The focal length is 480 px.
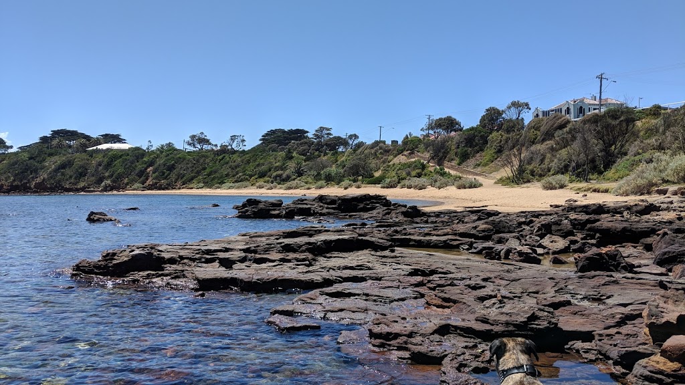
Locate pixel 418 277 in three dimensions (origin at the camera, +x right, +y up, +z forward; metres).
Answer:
(1.87, -2.11, 11.90)

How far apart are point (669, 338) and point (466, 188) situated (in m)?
47.5

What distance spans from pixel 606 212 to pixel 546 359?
756 inches

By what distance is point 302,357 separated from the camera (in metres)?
7.26

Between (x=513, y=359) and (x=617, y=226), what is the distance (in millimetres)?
14170

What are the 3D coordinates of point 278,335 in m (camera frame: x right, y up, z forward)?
(-1.11, -2.48, 8.35)

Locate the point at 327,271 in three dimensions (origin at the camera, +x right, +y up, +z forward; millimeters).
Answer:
(-401, -2095, 12844)

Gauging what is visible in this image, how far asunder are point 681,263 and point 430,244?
8.30 meters

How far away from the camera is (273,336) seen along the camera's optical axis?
8.30 m

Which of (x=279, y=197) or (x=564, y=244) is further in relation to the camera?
(x=279, y=197)

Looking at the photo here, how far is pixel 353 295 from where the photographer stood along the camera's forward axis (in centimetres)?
1041

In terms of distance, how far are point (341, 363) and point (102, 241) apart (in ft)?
59.5

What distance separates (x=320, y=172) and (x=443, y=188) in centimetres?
2807

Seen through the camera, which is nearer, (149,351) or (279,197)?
(149,351)

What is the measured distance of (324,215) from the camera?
35.0 m

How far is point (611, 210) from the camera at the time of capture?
76.4ft

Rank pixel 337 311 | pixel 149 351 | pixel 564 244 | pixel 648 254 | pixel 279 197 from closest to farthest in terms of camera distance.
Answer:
pixel 149 351
pixel 337 311
pixel 648 254
pixel 564 244
pixel 279 197

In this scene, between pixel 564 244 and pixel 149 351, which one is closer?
pixel 149 351

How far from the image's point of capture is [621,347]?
6.57m

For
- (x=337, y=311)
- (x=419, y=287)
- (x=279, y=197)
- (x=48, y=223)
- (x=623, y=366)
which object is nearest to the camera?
(x=623, y=366)

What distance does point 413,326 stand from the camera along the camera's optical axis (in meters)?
7.87

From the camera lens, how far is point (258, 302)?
34.8ft

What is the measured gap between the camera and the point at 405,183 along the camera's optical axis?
61406 millimetres
